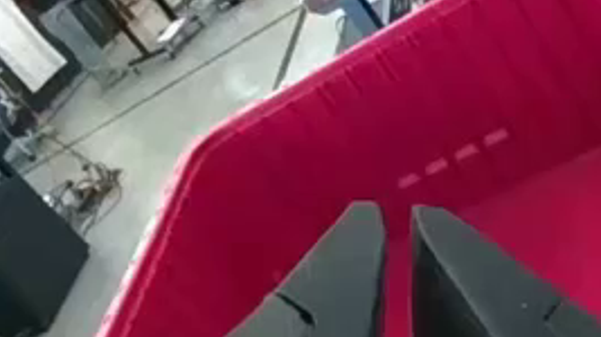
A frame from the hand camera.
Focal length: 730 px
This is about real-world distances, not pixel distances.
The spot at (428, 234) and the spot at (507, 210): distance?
I get 0.630 meters.

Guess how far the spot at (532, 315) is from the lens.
I'd estimate 0.071 meters.

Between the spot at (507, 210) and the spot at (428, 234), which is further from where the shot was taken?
I think the spot at (507, 210).

